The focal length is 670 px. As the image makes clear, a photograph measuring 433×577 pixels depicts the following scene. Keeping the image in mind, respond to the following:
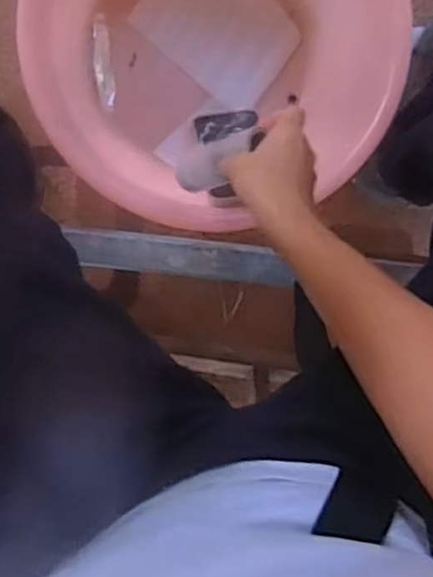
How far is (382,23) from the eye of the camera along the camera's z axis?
655mm

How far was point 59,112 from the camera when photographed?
60.9 cm

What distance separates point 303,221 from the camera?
0.439 meters

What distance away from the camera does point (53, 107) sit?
60.5 centimetres

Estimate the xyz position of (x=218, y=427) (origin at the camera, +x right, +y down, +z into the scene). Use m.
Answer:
(-0.001, 0.084, 0.427)

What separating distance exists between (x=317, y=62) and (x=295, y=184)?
324mm

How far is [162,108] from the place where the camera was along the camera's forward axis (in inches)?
28.80

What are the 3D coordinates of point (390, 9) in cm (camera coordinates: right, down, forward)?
(16.5, -26.9, 64.4)

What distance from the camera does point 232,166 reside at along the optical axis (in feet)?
1.635

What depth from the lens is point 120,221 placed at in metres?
0.778

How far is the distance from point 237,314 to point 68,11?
37.9cm

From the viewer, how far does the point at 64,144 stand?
23.96 inches

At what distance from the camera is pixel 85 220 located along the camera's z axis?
75.8 centimetres

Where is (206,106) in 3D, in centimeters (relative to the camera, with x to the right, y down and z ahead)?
(-1.4, -20.4, 73.6)
